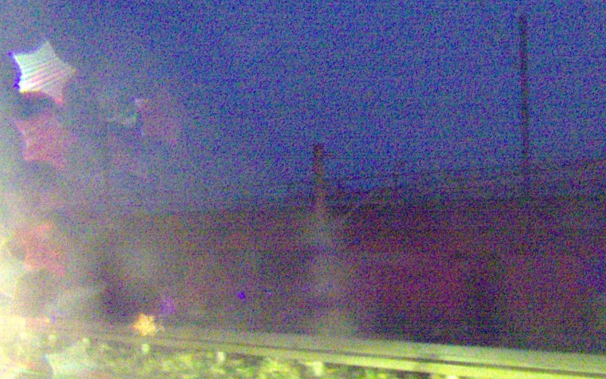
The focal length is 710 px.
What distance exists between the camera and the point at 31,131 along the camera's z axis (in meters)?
18.4

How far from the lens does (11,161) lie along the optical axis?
1848cm

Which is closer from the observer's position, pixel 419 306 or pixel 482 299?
pixel 482 299

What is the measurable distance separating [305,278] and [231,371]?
28.1 metres

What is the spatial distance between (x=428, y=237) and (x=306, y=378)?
14195mm

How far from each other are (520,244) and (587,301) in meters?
6.33

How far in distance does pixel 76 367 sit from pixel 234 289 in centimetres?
2288

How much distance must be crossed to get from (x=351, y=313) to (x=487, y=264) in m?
12.1

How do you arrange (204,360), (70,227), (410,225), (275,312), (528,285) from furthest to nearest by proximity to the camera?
1. (275,312)
2. (70,227)
3. (528,285)
4. (410,225)
5. (204,360)

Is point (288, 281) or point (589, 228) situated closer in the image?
point (589, 228)

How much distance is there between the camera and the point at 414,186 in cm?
3171

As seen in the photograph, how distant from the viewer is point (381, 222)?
72.5 ft

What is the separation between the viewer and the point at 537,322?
26500 millimetres

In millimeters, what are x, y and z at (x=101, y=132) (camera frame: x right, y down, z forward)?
(-12590, -3377, 47314)

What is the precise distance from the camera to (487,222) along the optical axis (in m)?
19.3

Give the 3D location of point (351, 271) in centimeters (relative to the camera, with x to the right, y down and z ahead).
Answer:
(242, 389, 3451)

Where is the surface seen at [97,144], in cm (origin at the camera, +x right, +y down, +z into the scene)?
(-1283, -264, 4707)

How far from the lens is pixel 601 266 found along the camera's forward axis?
24599 mm

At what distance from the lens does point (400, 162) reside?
18.0m

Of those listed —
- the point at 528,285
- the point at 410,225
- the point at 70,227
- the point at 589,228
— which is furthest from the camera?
the point at 70,227

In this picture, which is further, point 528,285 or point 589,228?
point 528,285

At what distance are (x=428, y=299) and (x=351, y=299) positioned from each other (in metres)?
4.84

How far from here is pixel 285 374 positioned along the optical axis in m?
9.03
